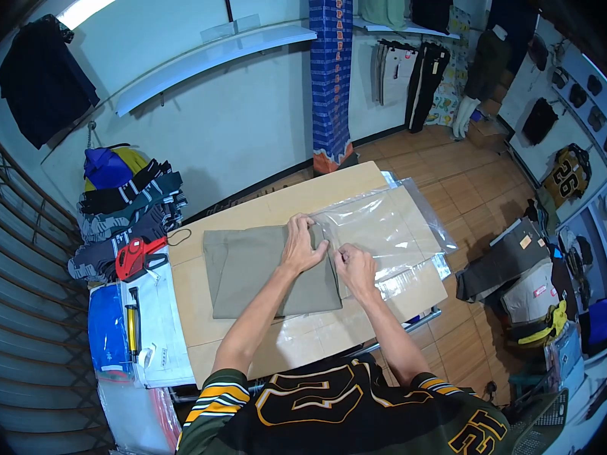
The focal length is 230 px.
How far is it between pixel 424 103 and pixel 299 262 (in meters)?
2.175

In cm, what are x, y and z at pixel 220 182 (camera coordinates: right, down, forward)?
(-64.7, -35.3, 172.1)

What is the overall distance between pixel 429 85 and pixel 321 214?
195.1 cm

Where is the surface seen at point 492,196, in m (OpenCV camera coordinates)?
(1.804, -0.303, 1.668)

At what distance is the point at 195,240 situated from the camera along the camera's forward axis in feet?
2.182

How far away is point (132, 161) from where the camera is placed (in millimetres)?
1078

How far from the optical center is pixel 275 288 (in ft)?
1.679

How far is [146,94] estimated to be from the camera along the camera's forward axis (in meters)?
0.925

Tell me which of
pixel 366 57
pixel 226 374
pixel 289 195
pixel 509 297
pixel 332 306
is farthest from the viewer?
pixel 366 57

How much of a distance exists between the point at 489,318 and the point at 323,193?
1.716 m

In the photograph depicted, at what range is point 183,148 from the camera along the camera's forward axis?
4.557 ft

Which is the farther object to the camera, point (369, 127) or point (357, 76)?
point (369, 127)

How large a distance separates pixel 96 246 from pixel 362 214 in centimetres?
94.1

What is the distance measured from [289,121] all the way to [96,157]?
1366 mm

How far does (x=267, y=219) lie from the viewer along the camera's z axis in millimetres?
693

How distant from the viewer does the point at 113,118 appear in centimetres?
99.6

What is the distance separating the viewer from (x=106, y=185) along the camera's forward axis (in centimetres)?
100.6

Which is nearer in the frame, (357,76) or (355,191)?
(355,191)

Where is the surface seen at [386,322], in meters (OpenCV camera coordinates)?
(0.178, 0.200, 0.443)

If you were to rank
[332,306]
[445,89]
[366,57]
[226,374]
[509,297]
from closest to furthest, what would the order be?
[226,374]
[332,306]
[509,297]
[366,57]
[445,89]

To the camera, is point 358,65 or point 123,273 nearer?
point 123,273

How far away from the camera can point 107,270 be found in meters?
0.652

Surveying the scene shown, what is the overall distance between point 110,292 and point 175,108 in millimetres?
1176
